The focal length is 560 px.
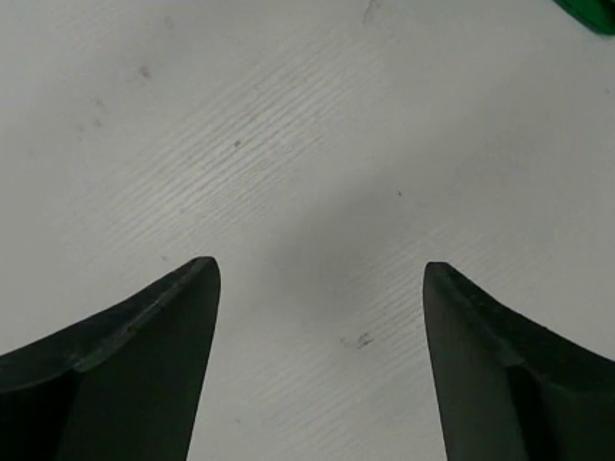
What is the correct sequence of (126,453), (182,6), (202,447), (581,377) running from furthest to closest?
(202,447) → (182,6) → (126,453) → (581,377)

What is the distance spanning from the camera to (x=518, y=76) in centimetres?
29.9

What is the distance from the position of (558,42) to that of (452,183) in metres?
0.098

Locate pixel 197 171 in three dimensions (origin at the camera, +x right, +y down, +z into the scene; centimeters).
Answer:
(-6.0, -3.3, 30.8)

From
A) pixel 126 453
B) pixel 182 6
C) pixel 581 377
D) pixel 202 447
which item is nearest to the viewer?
pixel 581 377

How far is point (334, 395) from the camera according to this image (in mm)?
319

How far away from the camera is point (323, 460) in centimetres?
32.4

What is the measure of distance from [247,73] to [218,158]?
0.048 metres

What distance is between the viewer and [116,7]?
30.0cm

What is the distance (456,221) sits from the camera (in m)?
0.308

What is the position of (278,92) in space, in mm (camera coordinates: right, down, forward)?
(-15, -75, 303)

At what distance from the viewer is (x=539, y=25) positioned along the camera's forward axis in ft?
0.971

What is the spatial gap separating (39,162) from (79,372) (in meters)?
0.265

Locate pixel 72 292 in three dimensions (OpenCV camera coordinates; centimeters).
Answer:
(-12.9, 3.4, 31.6)

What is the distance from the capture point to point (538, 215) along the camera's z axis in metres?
0.307

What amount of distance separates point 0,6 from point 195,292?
0.254m

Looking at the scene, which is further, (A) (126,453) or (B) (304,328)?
(B) (304,328)

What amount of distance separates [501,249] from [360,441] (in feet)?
0.443

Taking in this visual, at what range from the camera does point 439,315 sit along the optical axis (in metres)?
0.131

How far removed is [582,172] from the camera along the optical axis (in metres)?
0.304

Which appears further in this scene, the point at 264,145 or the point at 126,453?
the point at 264,145

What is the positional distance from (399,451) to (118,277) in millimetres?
186
